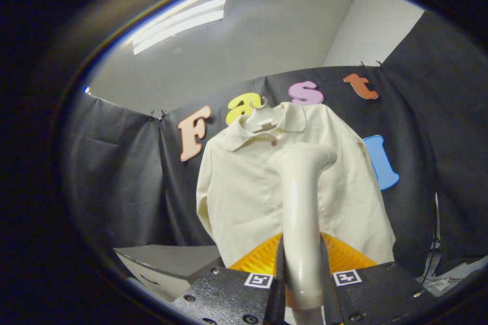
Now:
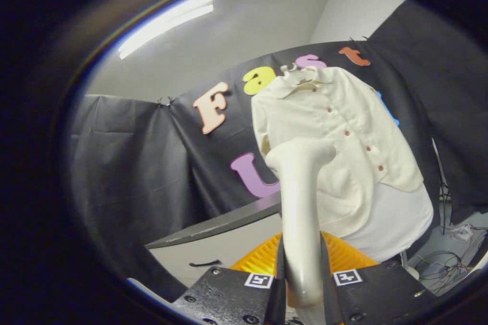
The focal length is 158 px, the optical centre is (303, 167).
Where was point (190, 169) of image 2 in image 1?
[163, 192]
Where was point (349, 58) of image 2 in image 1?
[354, 88]
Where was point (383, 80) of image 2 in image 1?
[390, 118]
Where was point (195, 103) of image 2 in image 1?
[180, 124]
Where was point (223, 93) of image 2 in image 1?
[205, 119]
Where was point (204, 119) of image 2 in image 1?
[184, 145]
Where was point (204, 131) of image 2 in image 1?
[182, 157]
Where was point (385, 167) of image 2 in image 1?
hidden
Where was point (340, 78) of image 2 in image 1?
[318, 123]
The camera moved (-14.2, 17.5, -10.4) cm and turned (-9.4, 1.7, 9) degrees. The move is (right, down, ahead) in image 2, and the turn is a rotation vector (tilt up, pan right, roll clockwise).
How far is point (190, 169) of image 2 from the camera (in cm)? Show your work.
Same point in image 1: (163, 192)
Lens distortion: too large to triangulate
Estimated depth ≈ 71.1 cm
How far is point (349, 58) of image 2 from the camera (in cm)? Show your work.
Same point in image 1: (354, 88)
Lens distortion: too large to triangulate
Estimated depth ≈ 86.8 cm
